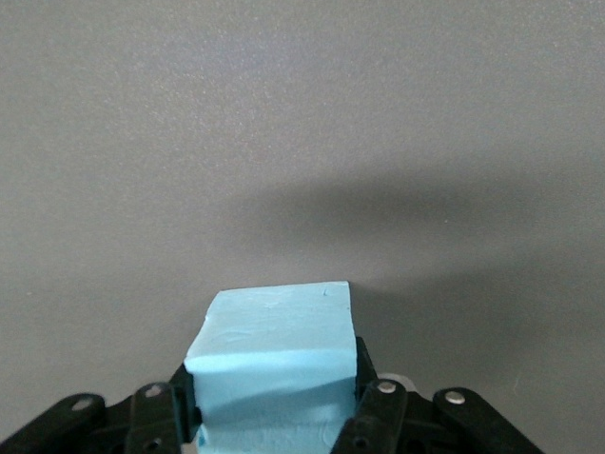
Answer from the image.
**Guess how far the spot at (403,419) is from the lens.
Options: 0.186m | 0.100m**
0.100m

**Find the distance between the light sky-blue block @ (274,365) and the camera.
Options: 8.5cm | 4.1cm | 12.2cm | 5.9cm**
12.2cm

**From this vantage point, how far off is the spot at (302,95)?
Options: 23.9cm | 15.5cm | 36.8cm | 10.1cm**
15.5cm

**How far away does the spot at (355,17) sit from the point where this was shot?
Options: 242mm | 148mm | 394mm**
148mm

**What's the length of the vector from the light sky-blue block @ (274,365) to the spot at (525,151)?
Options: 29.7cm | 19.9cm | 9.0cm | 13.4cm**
13.4cm

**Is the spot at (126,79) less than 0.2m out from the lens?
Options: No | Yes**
Yes

